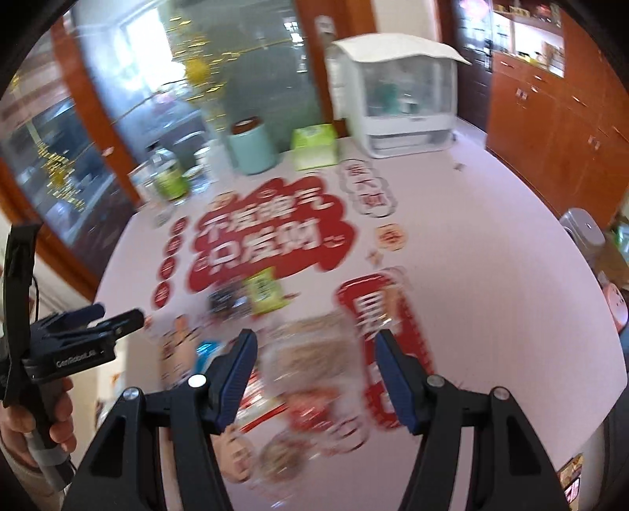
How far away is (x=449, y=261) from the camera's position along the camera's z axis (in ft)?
1.035

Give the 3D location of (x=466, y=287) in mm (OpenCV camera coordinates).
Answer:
(210, 23, 288)

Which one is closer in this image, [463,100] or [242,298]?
[242,298]

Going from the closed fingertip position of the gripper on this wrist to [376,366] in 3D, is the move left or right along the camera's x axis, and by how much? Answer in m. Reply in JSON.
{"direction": "right", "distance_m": 0.070}

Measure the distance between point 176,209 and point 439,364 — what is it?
67.5 centimetres

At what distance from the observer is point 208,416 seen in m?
0.063

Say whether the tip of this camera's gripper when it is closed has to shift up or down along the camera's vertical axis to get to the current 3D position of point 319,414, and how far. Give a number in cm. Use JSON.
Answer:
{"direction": "down", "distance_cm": 11.2}

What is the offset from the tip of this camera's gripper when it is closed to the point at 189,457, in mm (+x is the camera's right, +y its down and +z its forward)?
(-35, 13, -87)

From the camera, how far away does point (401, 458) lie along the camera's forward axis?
0.188 metres

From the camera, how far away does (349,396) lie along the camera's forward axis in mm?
243

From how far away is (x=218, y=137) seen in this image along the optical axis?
1.800 ft

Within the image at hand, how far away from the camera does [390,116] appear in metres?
0.404

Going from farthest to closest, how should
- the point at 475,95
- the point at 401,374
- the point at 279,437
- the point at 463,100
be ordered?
the point at 463,100, the point at 475,95, the point at 279,437, the point at 401,374

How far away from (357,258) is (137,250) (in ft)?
1.792

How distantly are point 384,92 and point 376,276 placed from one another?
377mm

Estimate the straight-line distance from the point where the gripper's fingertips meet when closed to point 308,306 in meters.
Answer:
0.193

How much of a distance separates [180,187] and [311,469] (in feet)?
2.185

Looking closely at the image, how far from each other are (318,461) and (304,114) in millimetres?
738

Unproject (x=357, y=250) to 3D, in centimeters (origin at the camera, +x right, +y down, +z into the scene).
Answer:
(6.4, -3.0, 36.0)

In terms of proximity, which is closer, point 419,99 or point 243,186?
point 419,99

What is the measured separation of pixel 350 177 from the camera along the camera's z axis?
18.71 inches

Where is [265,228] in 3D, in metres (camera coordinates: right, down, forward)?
(-0.092, -0.078, 0.432)

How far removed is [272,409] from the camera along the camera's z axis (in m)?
0.240

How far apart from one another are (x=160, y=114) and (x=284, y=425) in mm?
749

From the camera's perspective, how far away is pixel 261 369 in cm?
25.9

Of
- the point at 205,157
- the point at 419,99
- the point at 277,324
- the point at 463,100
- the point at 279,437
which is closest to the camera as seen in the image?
the point at 279,437

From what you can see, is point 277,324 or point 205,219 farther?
point 205,219
